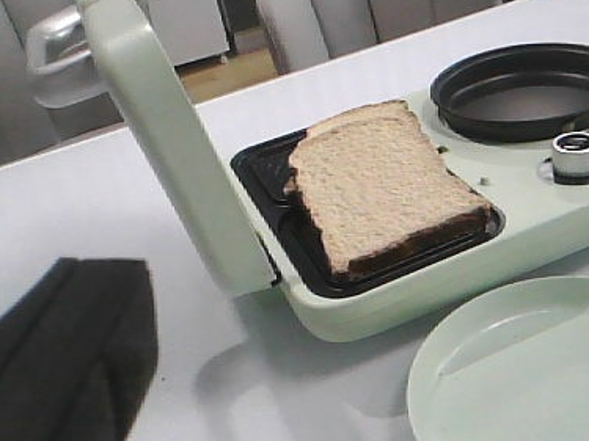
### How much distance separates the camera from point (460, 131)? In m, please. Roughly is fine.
0.60 meters.

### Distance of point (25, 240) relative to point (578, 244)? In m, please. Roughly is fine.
0.50 meters.

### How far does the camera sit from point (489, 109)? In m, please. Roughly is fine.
0.64 meters.

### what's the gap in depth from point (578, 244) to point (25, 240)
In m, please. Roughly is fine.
0.24 meters.

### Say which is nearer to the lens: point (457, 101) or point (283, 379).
Point (283, 379).

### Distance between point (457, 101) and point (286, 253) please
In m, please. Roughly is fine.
0.24 meters.

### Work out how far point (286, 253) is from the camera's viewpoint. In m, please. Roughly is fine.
0.52 meters.

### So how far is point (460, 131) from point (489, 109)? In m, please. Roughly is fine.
0.06 meters.

